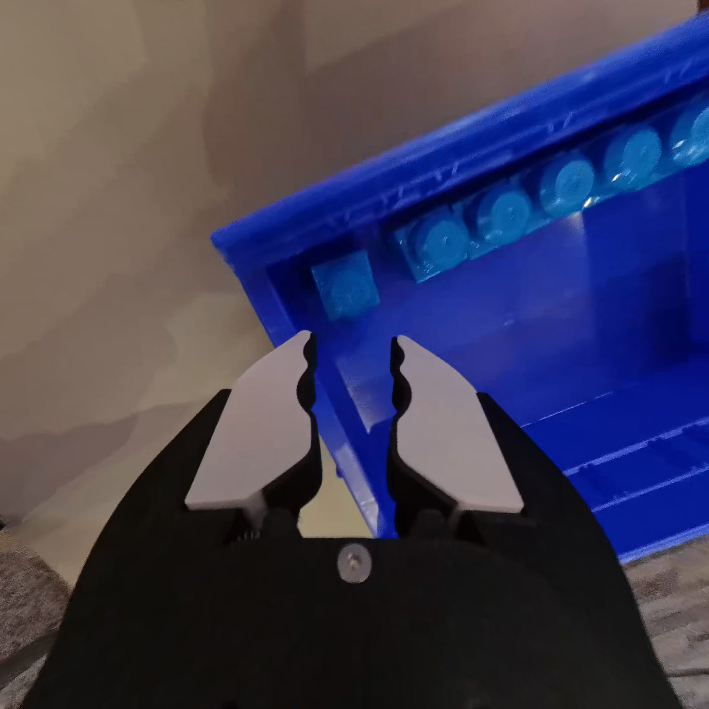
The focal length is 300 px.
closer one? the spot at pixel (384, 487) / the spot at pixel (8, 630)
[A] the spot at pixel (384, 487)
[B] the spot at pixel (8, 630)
[A] the spot at pixel (384, 487)
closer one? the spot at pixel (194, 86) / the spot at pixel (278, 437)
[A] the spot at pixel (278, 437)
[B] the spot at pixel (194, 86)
[A] the spot at pixel (278, 437)
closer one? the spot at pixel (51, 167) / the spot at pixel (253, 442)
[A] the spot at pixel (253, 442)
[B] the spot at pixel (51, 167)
[A] the spot at pixel (253, 442)
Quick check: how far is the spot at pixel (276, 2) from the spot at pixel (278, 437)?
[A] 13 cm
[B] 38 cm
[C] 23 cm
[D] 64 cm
[C] 23 cm
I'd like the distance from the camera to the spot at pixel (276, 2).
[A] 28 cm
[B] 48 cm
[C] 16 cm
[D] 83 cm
[C] 16 cm
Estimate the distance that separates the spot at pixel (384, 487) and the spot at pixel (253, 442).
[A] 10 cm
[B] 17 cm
[B] 17 cm
